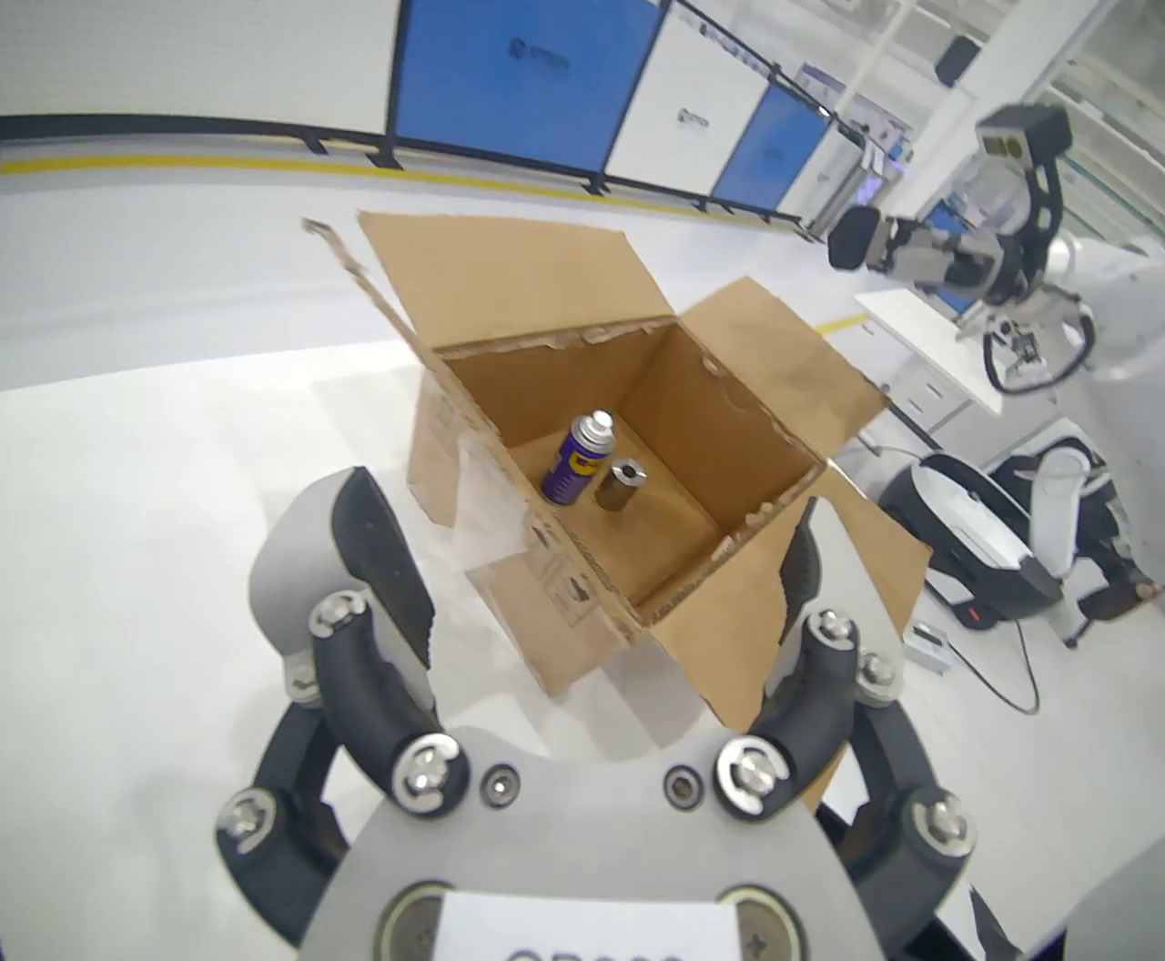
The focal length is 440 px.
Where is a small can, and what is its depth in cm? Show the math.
Location: (588, 441)
Endpoints: (560, 447), (598, 467)
Size in pixels = √((598 - 560)² + (467 - 447)²) = 43 px
True size ≈ 4.2 cm
Distance = focal length × true size / size in pixels = 440 × 4.2 / 43 = 43.0 cm
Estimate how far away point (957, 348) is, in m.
1.561
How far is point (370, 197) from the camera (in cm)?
180.1
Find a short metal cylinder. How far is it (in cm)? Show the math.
Location: (624, 479)
Endpoints: (600, 505), (637, 461)
Size in pixels = √((637 - 600)² + (505 - 461)²) = 57 px
True size ≈ 6.2 cm
Distance = focal length × true size / size in pixels = 440 × 6.2 / 57 = 47.9 cm
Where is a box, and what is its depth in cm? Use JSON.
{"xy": [540, 325], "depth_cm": 36.5}
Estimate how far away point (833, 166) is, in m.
4.401
